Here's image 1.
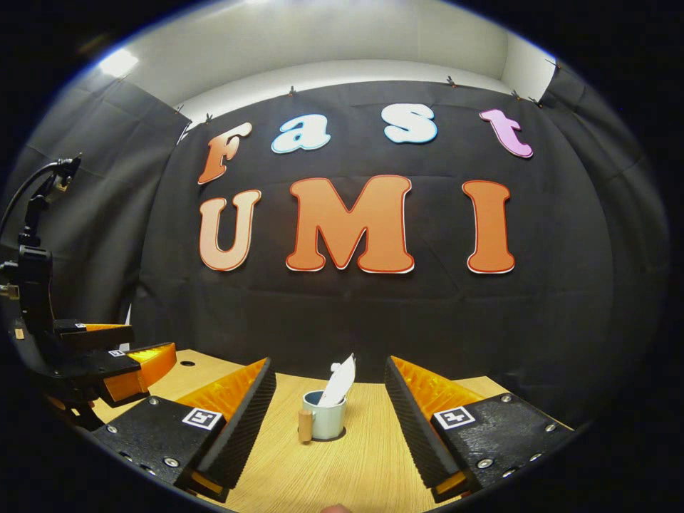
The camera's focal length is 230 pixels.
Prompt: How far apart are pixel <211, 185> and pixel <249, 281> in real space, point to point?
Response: ~487 millimetres

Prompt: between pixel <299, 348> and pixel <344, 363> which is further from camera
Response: pixel <299, 348>

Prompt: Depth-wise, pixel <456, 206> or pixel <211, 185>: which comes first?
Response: pixel <456, 206>

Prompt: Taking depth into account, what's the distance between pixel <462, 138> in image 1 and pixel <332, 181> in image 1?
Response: ~456 millimetres

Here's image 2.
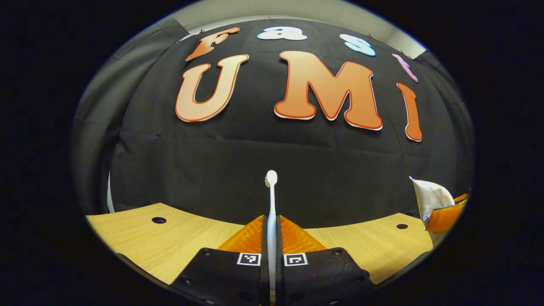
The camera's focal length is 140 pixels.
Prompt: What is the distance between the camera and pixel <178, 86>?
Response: ~434 millimetres

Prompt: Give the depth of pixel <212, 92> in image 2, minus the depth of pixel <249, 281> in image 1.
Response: -261 millimetres

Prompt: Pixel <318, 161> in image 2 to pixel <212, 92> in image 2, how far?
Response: ~450 millimetres

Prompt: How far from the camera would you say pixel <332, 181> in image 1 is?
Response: ~633 millimetres

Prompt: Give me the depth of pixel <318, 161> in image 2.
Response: ~382 millimetres

